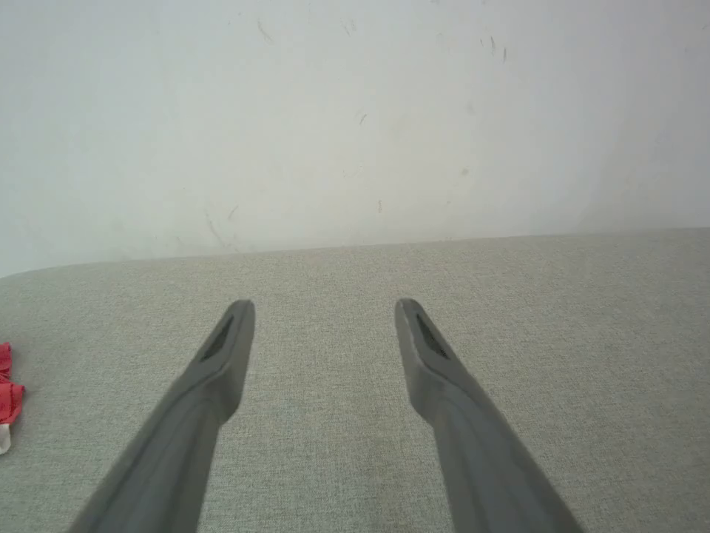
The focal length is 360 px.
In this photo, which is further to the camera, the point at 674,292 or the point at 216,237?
the point at 216,237

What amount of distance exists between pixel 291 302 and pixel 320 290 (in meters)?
0.03

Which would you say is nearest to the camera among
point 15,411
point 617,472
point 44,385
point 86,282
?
point 617,472

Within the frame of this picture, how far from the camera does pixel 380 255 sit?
430 millimetres

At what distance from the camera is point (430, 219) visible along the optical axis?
23.36 inches

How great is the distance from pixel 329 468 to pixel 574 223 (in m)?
0.59

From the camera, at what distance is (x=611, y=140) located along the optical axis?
543 millimetres

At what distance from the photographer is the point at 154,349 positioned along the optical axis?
28.8 cm

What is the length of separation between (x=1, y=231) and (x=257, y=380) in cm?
58.8

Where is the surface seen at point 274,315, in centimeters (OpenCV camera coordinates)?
(-7.2, 4.5, 32.2)

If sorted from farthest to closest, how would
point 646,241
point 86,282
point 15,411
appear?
point 646,241
point 86,282
point 15,411

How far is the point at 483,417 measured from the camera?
6.8 cm

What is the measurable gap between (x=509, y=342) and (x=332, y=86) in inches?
14.91

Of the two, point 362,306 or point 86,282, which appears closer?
point 362,306

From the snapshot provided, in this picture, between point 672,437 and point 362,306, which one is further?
point 362,306

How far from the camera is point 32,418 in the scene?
233mm

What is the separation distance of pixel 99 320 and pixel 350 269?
250 millimetres

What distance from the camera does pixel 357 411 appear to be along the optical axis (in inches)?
9.27

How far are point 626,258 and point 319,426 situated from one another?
38.7cm

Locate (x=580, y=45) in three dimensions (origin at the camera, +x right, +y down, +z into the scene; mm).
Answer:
(287, -282, 471)

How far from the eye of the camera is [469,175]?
558 mm

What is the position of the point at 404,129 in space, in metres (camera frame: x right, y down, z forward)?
(0.067, -0.190, 0.513)

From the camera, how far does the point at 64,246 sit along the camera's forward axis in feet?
1.85
